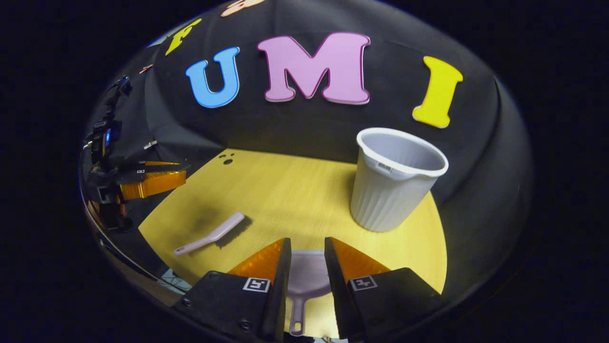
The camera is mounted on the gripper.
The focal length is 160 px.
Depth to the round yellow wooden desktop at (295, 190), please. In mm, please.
I'd estimate 547mm.
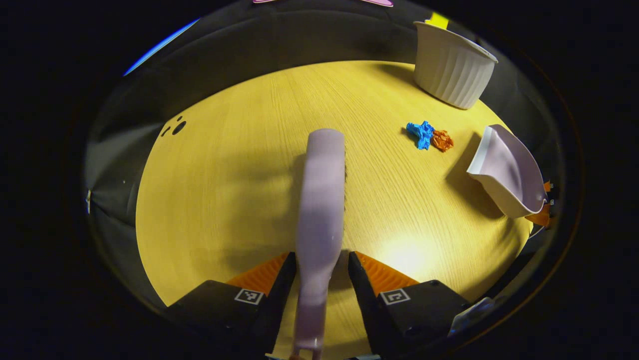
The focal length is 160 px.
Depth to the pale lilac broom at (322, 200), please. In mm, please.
I'd estimate 119mm.
